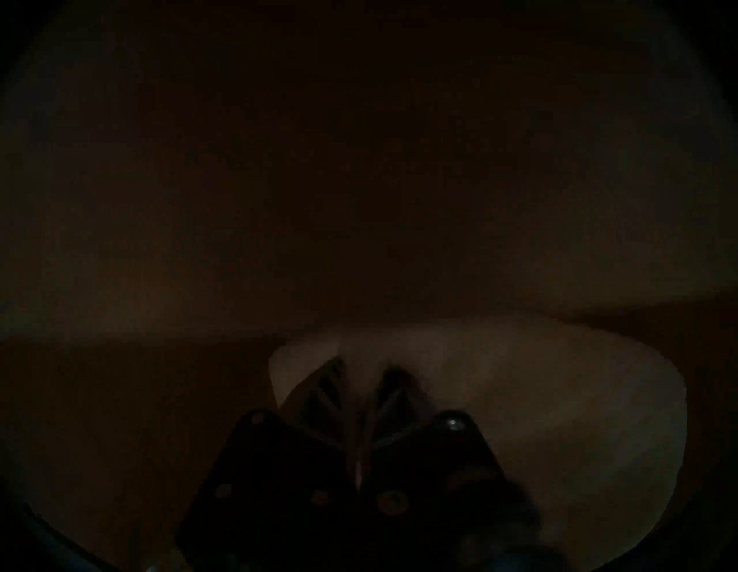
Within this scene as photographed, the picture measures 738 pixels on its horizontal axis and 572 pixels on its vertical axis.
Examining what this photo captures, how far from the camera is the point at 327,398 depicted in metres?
0.093

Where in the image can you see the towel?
(520, 399)

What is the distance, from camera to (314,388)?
0.314 feet

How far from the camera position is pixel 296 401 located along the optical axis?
0.291 feet

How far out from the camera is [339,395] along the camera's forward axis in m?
0.099
